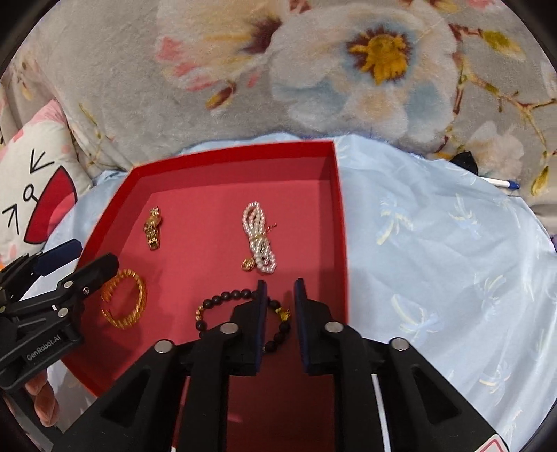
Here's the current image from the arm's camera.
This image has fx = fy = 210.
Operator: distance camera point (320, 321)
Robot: Somewhere near 8.4 centimetres.
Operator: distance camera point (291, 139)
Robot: Somewhere near 26.2 centimetres.
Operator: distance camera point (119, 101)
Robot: Somewhere near 22.5 centimetres.
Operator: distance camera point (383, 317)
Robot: Somewhere near 13.8 centimetres.
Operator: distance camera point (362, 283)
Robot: Somewhere near 15.4 centimetres.
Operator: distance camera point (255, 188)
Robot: Somewhere near 22.4 centimetres.
